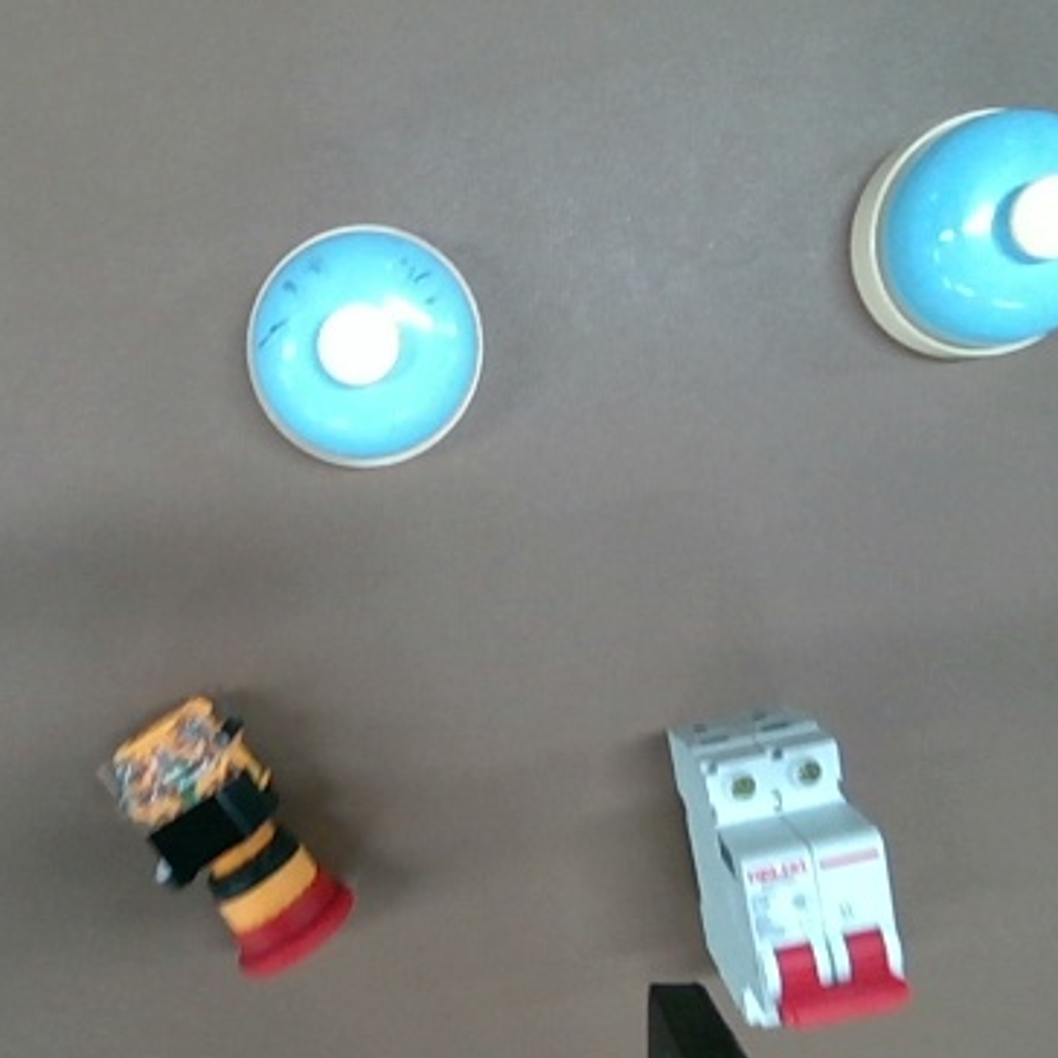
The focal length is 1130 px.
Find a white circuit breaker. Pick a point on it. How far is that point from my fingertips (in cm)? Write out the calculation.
Where the fingertips would meet: pixel (315, 1007), depth ≈ 16.4 cm
White circuit breaker: pixel (792, 870), depth ≈ 27.7 cm
Ahead = object depth - fingertip depth = 27.7 - 16.4 = 11.3 cm
Right of the fingertips ≈ 11.0 cm
Down from the fingertips ≈ 0.8 cm
Total distance = √(ahead² + right² + down²) = √(11.3² + 11.0² + 0.8²) = 15.8 cm
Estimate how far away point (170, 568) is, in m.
0.327
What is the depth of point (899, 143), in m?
0.306
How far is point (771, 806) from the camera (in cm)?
29.4
